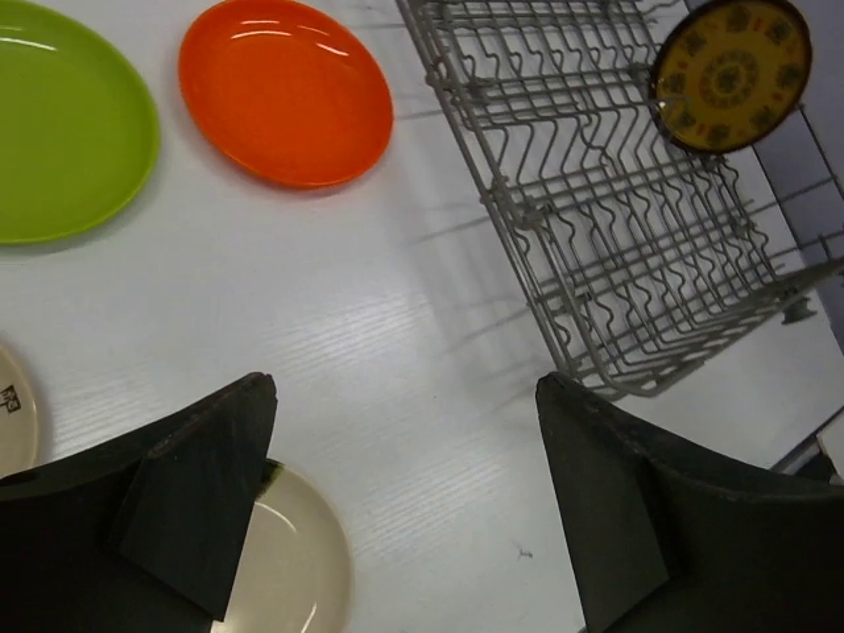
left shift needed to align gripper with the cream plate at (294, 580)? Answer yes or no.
yes
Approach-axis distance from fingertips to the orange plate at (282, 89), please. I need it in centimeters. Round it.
29
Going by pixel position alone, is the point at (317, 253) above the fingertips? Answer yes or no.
yes
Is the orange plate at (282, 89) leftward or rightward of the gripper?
left
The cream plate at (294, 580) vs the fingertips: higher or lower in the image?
lower
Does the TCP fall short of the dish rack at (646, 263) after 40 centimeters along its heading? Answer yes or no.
no
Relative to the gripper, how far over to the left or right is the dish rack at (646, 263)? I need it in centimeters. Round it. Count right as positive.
22
